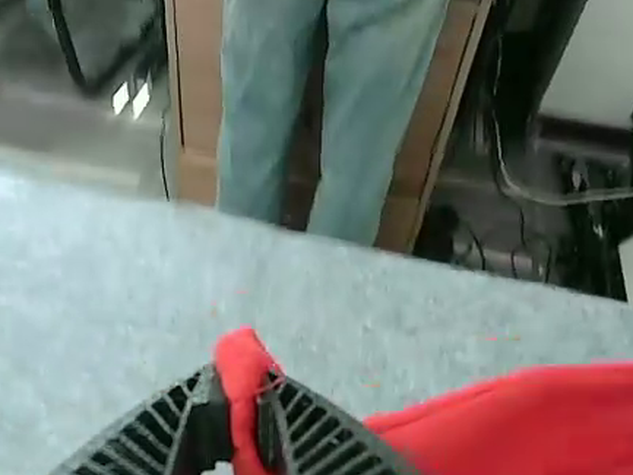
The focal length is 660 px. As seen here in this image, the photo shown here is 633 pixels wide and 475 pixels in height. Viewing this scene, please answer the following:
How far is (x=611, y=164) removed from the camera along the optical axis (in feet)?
5.913

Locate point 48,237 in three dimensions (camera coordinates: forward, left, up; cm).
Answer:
(53.3, 21.9, 0.0)

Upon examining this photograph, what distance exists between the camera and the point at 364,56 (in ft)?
3.115

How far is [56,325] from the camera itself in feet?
1.568

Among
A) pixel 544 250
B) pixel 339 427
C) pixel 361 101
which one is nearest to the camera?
pixel 339 427

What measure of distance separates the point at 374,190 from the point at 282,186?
185 millimetres

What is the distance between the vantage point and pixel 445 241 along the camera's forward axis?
60.74 inches

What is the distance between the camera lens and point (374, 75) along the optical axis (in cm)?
96.4

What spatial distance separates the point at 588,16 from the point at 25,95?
147.0 centimetres

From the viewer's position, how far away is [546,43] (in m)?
1.707

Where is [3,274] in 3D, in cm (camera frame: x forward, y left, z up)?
(50.3, 24.3, -2.8)

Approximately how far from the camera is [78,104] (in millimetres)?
1866

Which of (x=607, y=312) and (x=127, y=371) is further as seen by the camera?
(x=607, y=312)

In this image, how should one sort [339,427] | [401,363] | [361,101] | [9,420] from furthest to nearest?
[361,101], [401,363], [9,420], [339,427]

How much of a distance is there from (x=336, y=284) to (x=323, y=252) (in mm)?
35

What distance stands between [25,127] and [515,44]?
1.298 m

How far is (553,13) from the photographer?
1.661 meters

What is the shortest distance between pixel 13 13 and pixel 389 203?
4.877 ft

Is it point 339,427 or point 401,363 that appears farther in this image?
point 401,363

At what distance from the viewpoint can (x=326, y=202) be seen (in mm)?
1145

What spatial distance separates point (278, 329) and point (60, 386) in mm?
161

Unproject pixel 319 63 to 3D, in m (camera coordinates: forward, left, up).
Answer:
(1.102, -0.004, 0.283)
